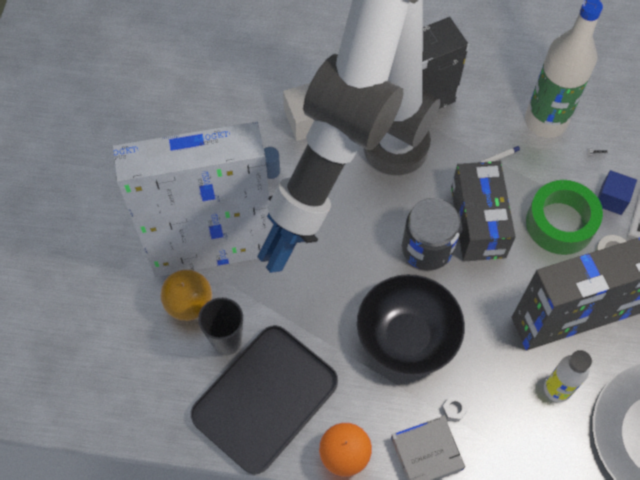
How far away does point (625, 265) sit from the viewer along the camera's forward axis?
4.250ft

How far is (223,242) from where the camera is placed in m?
1.427

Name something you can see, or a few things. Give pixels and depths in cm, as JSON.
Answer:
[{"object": "cylinder", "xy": [272, 162], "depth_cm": 152.0}, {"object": "tray", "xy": [264, 399], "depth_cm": 140.1}]

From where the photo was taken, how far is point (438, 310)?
1449 millimetres

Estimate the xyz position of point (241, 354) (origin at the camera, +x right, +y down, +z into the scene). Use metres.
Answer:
(-0.120, 0.175, 1.420)

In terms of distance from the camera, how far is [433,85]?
154.8 cm

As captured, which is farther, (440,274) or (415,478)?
(440,274)

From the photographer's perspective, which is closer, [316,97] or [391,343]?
[316,97]

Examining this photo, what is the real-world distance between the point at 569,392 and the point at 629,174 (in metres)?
0.430

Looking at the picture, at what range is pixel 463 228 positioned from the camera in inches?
58.16

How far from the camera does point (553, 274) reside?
4.230 ft

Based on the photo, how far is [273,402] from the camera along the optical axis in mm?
1400

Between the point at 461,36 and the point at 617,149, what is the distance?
347mm

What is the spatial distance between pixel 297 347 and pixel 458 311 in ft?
0.832

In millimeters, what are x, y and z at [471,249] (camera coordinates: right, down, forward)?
(238, 15, 1462)

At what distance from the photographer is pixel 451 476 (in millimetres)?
1355

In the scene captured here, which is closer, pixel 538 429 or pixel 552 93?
pixel 538 429

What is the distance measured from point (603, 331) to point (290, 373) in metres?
0.493
